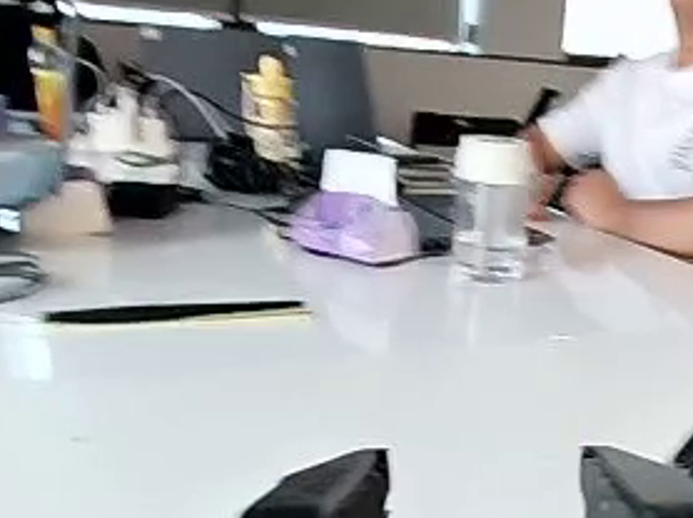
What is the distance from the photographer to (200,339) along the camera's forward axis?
0.654 m

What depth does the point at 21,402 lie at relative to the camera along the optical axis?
1.744 ft

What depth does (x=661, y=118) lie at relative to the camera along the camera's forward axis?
44.12 inches

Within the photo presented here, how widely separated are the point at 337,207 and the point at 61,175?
295 mm

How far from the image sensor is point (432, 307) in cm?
76.1

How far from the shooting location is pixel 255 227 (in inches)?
41.62

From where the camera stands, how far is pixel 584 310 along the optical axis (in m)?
0.767

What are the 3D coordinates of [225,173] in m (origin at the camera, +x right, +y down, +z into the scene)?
(-0.178, -0.123, 1.247)

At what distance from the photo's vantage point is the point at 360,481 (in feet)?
0.275

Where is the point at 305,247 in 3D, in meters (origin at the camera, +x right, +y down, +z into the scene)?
(-0.047, -0.011, 0.948)

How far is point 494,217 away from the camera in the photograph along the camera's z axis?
2.746ft

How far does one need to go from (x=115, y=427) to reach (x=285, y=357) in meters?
0.158

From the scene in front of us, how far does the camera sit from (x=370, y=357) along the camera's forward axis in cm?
62.2

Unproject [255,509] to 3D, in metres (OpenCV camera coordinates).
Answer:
(-0.010, 0.026, 0.077)
